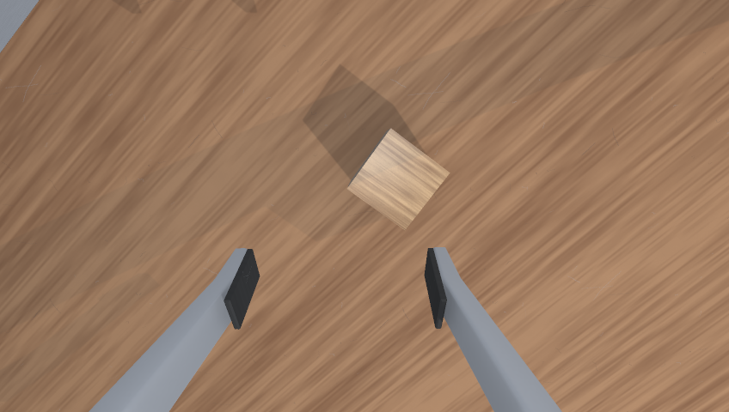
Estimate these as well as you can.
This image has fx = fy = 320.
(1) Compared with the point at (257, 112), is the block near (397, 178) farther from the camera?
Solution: No.
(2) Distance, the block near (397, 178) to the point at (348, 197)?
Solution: About 6.3 centimeters.
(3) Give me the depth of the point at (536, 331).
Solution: About 28.2 centimeters.
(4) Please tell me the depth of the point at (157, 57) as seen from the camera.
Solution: About 24.1 centimeters.
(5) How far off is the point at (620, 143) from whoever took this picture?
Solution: About 24.9 centimeters.
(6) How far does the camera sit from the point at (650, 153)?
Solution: About 25.0 centimeters.
